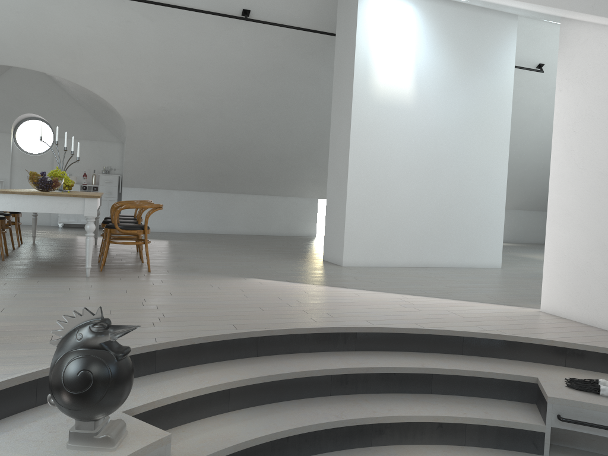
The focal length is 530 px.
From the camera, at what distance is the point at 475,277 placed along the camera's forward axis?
6740 mm

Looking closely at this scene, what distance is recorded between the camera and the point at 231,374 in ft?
10.1

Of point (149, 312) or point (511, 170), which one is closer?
point (149, 312)

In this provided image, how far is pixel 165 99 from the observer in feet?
29.9

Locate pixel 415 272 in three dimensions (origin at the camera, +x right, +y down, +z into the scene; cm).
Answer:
(147, 79, 693)

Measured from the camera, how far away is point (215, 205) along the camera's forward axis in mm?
11593

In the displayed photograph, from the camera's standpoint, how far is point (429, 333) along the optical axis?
3782mm

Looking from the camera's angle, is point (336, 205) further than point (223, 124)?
No

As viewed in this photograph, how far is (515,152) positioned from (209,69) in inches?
290

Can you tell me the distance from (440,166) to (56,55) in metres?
6.00

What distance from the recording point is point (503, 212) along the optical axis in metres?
8.00

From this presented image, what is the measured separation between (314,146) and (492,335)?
7486 mm

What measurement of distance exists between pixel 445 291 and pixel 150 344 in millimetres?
3429

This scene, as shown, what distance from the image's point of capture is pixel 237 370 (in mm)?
3164

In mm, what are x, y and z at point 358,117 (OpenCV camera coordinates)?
(732, -1279, 7090)

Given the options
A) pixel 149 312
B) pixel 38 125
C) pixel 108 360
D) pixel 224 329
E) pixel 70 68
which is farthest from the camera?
pixel 38 125

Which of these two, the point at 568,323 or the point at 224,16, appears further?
the point at 224,16

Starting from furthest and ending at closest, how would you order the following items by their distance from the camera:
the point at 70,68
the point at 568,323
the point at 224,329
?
1. the point at 70,68
2. the point at 568,323
3. the point at 224,329

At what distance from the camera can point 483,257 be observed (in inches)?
311

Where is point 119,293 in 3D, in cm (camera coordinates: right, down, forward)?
(-155, 68, 441)

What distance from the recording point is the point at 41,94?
1023 centimetres

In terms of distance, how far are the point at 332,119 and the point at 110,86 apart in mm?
3823

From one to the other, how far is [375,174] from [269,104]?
3.22 meters
